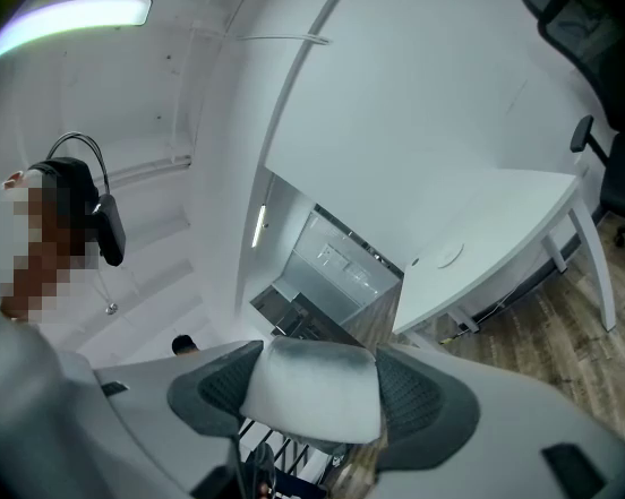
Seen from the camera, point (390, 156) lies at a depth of 862mm.
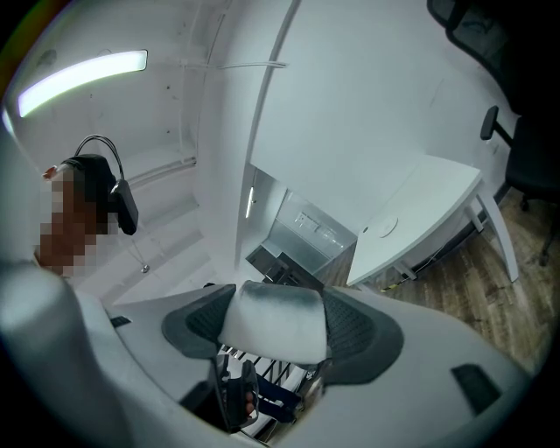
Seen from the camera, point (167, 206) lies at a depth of 2322mm.
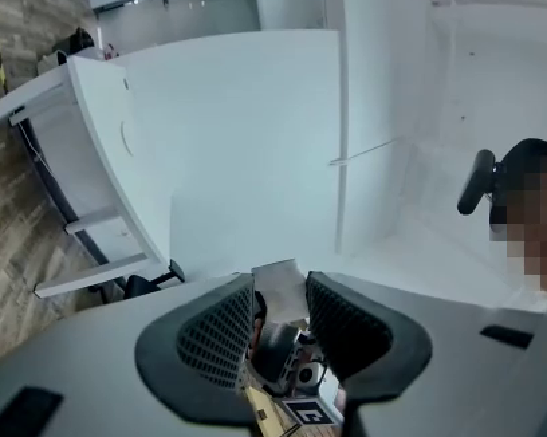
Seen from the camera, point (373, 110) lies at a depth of 1402mm.
